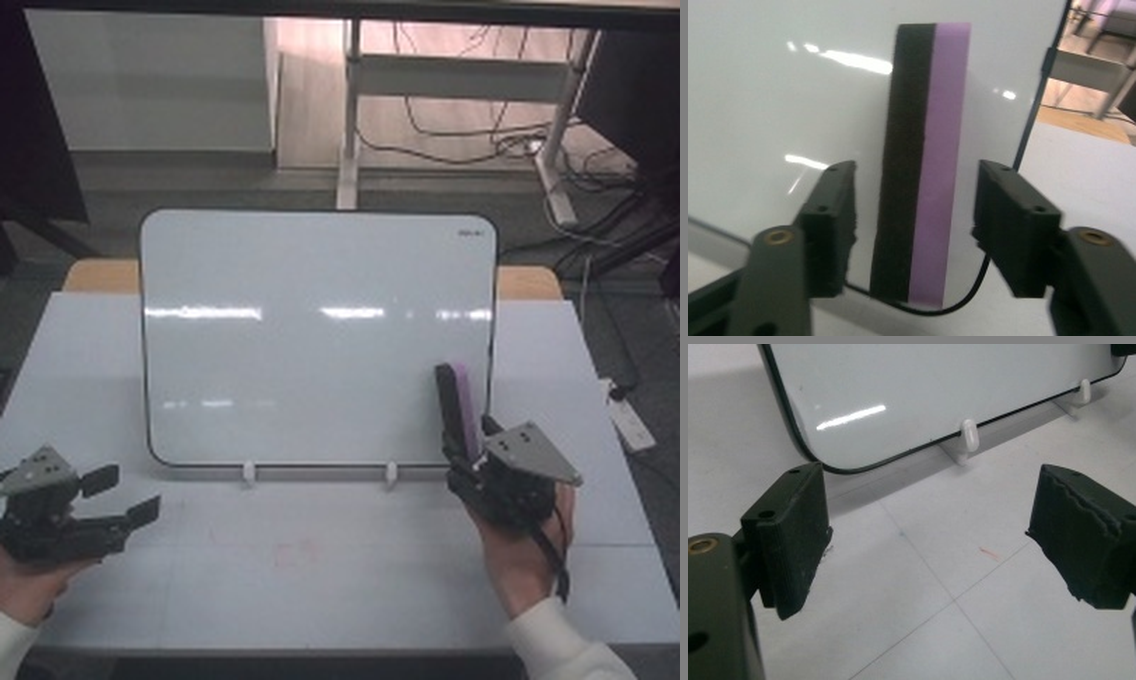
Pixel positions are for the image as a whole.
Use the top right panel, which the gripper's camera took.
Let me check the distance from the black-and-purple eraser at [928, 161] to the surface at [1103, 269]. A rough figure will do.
4 cm or so.

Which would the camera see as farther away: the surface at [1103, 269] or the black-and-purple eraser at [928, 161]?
The black-and-purple eraser at [928, 161], it's more distant.

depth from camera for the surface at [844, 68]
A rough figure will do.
Estimated at 17 cm.

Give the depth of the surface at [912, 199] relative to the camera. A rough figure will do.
That's 8 cm.

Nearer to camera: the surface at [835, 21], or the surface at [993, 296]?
The surface at [835, 21] is nearer.

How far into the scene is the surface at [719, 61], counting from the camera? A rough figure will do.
Maybe 17 cm.

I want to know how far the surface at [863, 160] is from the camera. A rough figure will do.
The depth is 16 cm.

